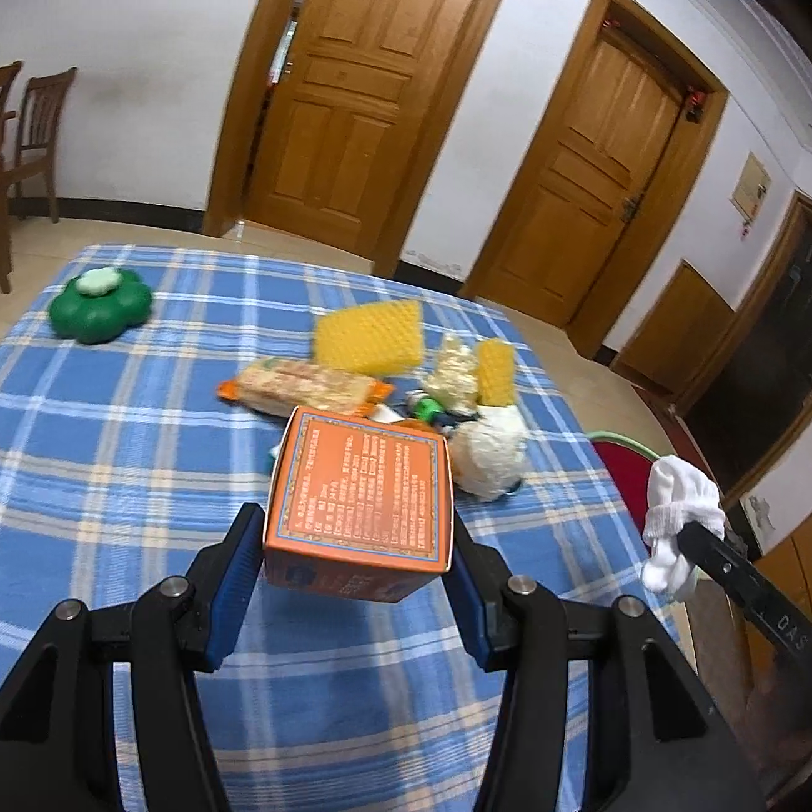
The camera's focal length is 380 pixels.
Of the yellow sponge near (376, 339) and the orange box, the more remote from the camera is the yellow sponge.
